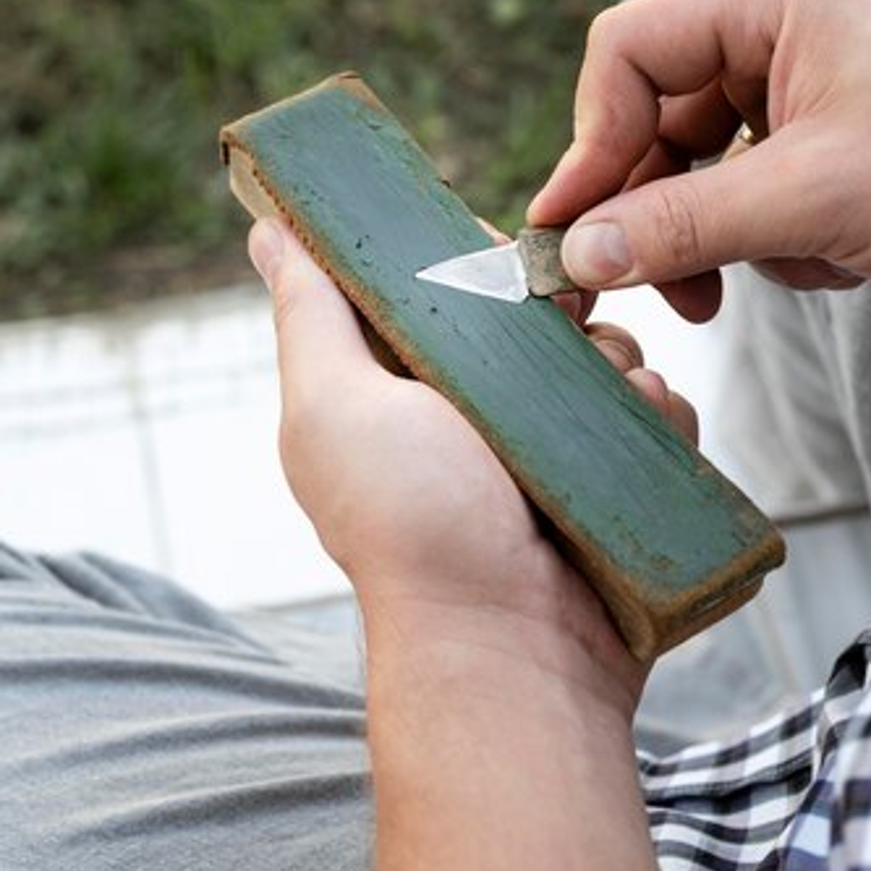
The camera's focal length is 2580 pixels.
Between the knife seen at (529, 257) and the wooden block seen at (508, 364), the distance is 3.8cm.
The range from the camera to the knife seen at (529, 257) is 61.9cm.
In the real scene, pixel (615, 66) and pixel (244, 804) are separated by 18.8cm, point to point.
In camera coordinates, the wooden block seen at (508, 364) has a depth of 59.1cm.
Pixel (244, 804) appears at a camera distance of 56.4cm.
